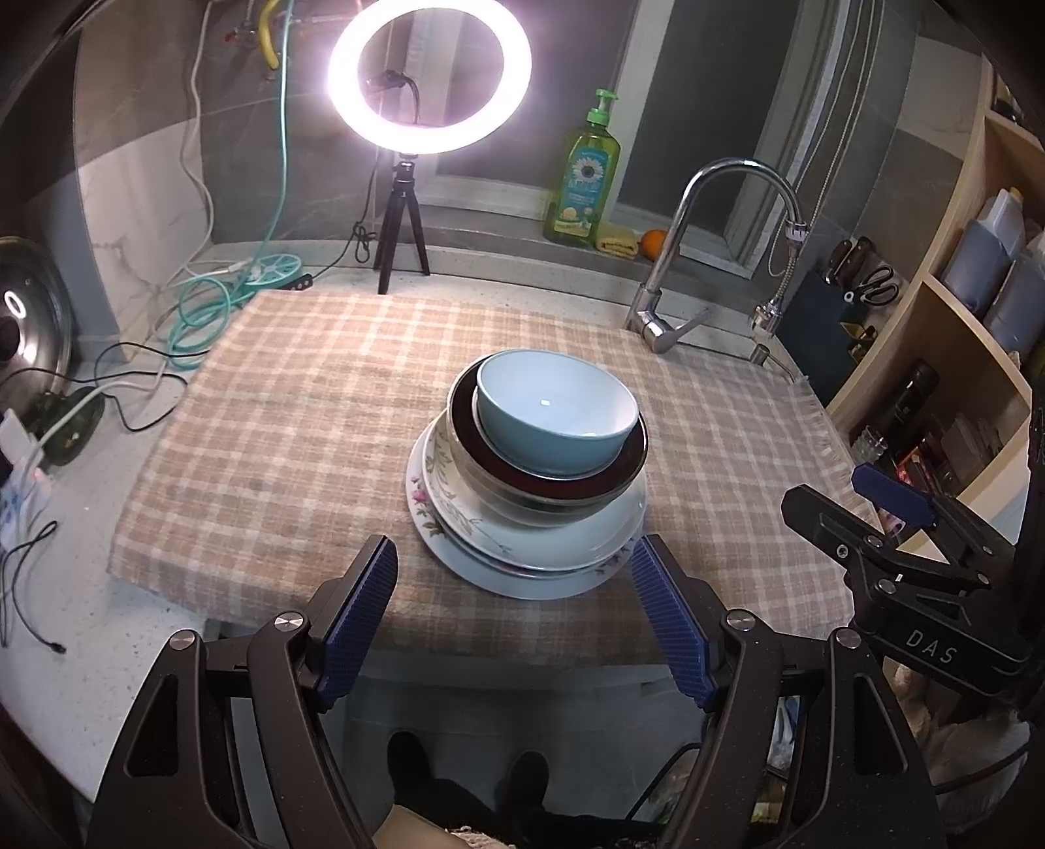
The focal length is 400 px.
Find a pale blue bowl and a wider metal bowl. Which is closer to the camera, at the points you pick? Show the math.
Pale blue bowl: pixel (556, 412), depth ≈ 27.7 cm
Wider metal bowl: pixel (556, 503), depth ≈ 23.4 cm
Depths: 23.4 < 27.7
Closer: wider metal bowl
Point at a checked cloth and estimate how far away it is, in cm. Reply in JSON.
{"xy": [294, 445], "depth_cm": 34.2}
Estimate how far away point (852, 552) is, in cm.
10.1
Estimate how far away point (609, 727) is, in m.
0.919
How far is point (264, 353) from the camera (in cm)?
41.0
